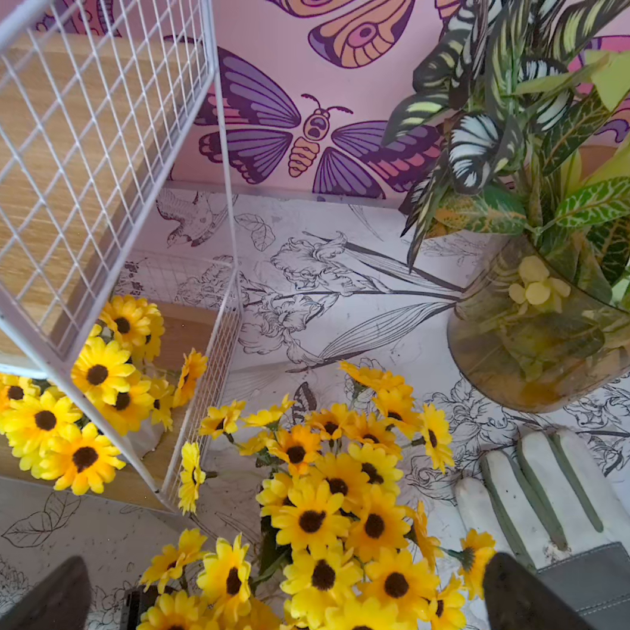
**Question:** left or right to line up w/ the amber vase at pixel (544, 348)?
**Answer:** Should be right.

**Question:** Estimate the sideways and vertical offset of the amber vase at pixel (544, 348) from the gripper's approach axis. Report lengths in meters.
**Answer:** It's 0.206 meters to the right and 0.055 meters down.

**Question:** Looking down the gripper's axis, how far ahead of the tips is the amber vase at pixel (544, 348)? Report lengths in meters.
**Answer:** Approximately 0.230 meters.

